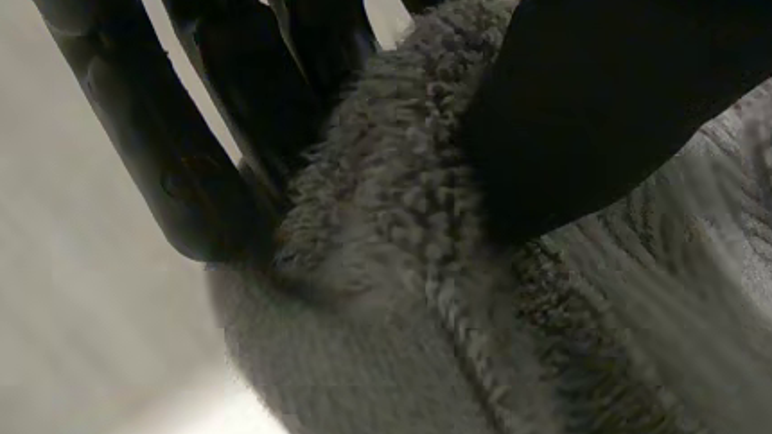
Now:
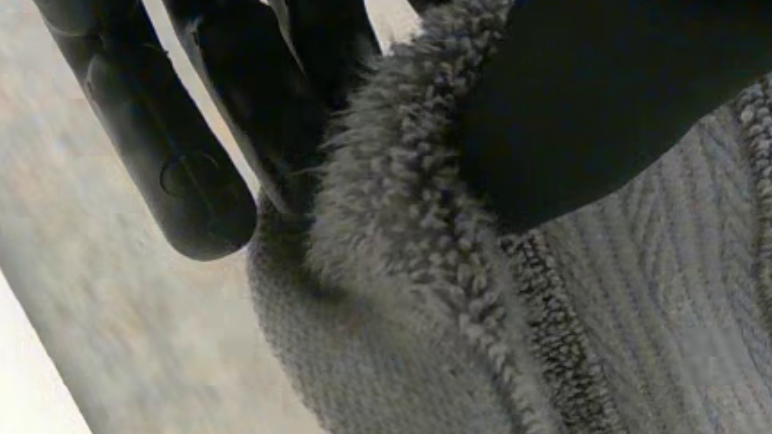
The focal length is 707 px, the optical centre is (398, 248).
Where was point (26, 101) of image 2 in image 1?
out of view
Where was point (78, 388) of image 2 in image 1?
out of view
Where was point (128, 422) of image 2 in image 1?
out of view
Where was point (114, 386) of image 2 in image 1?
out of view
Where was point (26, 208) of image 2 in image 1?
out of view
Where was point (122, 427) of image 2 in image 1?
out of view
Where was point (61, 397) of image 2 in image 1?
out of view
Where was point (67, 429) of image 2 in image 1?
out of view
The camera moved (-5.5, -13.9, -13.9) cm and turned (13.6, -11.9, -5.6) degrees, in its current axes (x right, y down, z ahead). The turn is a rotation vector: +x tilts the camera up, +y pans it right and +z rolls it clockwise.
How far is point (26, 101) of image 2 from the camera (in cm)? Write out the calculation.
Match in image 1: out of view, so can't triangulate
Depth: about 67.5 cm
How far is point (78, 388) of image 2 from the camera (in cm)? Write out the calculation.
Match in image 1: out of view, so can't triangulate
Depth: about 68.6 cm
